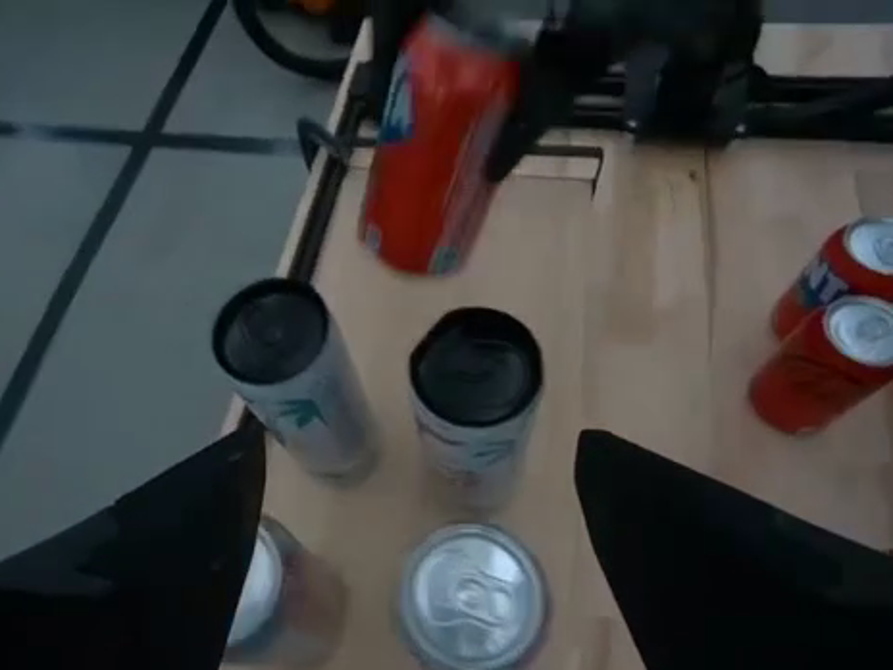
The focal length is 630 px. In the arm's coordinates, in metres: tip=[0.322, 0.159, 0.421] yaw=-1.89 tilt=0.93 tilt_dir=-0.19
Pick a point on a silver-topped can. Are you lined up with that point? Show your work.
Silver-topped can: at (472, 597)
Where the gripper would land, going straight down: (468, 617)
Offset right in the picture ≈ 0.002 m
Offset up in the picture ≈ 0.007 m
Picture right, in the arm's axes = (cos(yaw), sin(yaw)) = (cos(-1.89), sin(-1.89)) = (-0.314, -0.949)
Picture up, in the arm's axes = (-sin(yaw), cos(yaw)) = (0.949, -0.314)
Move = offset right × picture right + offset up × picture up = 0.002 × (-0.314, -0.949) + 0.007 × (0.949, -0.314) = (0.006, -0.004) m
New position = tip + move = (0.322, 0.159) + (0.006, -0.004) = (0.328, 0.155) m
Distance to move = √(0.006² + (-0.004)²) = 0.007 m
Lined up (within 0.02 m)? 0.007 < 0.02, so yes
